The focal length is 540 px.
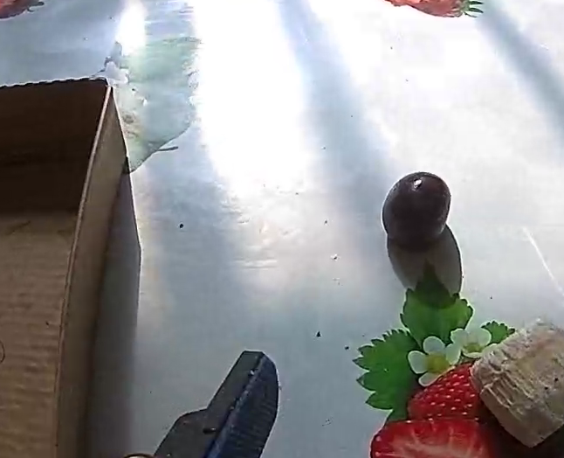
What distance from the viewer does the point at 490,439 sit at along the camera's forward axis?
5.66 inches

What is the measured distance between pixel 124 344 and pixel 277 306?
53 millimetres

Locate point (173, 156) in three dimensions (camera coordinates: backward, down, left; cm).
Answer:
(-21.3, -2.8, 4.5)

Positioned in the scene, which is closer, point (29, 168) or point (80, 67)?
point (29, 168)

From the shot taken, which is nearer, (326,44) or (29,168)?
(29,168)

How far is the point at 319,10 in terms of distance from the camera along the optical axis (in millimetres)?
269

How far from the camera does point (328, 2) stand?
0.27 metres

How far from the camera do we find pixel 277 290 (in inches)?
6.97

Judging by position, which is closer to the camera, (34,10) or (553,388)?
(553,388)

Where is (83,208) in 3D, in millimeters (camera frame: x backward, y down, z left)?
(-154, -6, 60)

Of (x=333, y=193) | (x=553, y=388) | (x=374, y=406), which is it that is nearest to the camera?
(x=553, y=388)

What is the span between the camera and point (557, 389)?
12.3 cm

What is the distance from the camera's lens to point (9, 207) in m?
0.20

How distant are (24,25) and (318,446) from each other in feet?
0.92

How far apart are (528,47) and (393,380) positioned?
19.5 cm

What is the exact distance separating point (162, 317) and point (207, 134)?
8.1 centimetres

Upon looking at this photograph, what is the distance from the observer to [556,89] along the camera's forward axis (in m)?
0.23

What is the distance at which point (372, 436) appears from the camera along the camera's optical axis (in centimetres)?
14.8

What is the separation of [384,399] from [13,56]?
0.26m

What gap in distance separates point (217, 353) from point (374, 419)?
5.2 centimetres

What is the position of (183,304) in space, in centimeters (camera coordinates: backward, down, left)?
(-17.6, 2.5, 3.3)

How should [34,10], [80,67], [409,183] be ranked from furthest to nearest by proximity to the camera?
[34,10], [80,67], [409,183]

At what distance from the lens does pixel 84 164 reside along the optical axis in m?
0.21
